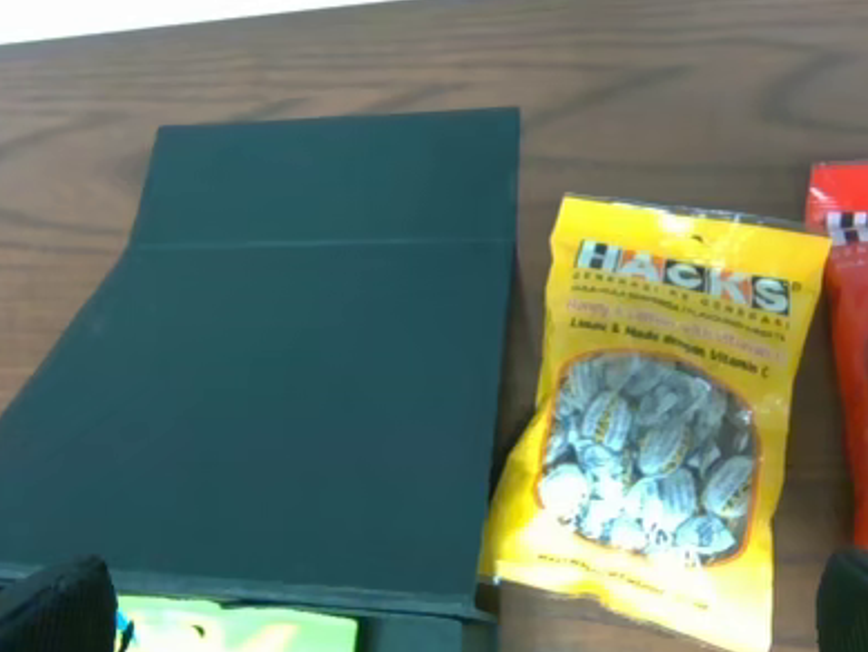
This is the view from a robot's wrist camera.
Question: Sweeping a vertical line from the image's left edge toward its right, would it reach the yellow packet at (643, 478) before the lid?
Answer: No.

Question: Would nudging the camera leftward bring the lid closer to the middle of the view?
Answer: Yes.

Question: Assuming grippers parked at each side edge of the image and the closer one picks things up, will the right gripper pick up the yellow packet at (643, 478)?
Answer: Yes.

